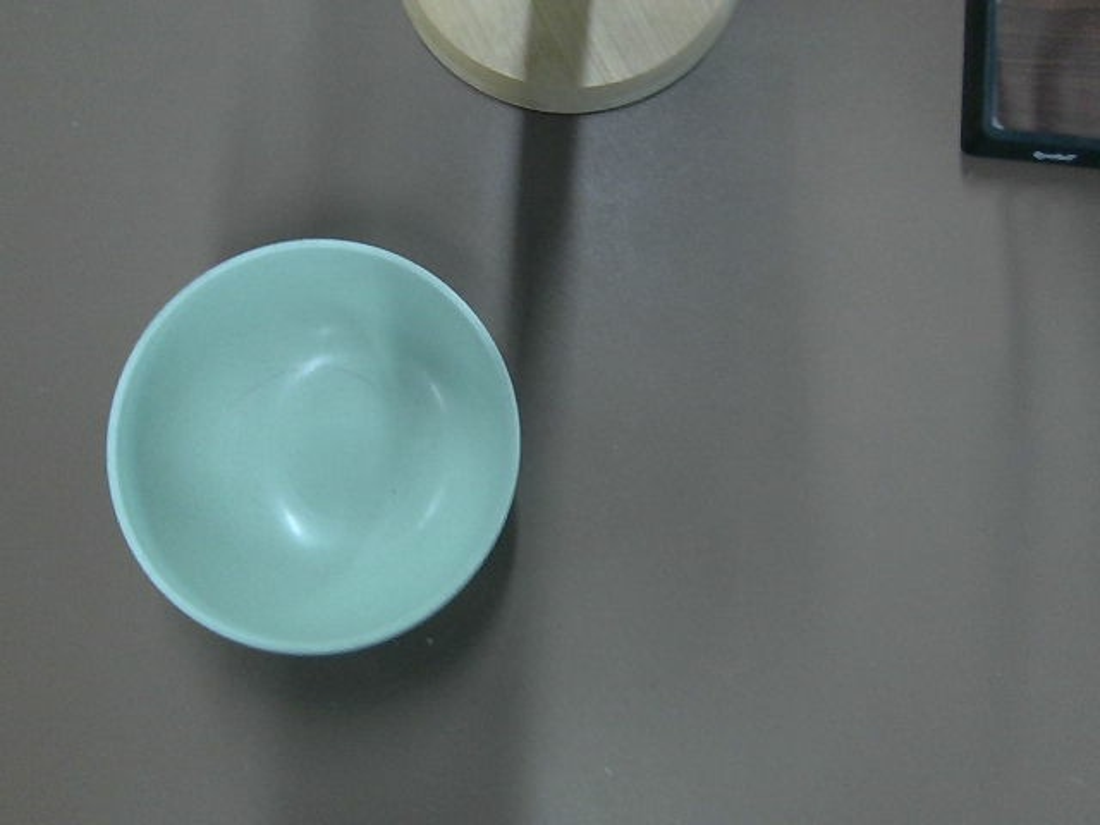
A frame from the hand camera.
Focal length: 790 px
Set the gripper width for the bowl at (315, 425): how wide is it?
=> Around 5.3in.
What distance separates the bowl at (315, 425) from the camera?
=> Around 12.2in.
